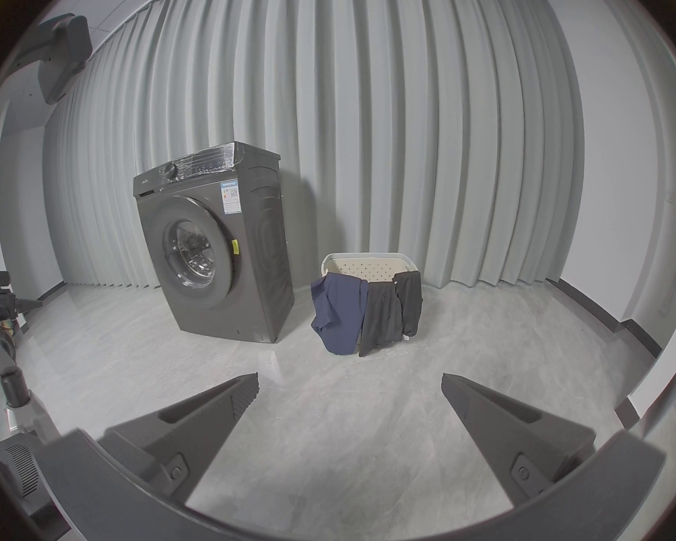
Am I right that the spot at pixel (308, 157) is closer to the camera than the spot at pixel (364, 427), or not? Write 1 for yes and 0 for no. 0
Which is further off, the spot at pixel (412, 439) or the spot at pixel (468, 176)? the spot at pixel (468, 176)
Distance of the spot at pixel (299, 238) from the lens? around 124.3 centimetres
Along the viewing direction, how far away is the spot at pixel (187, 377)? around 67.0 centimetres
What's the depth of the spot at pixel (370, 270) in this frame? around 97.4 centimetres
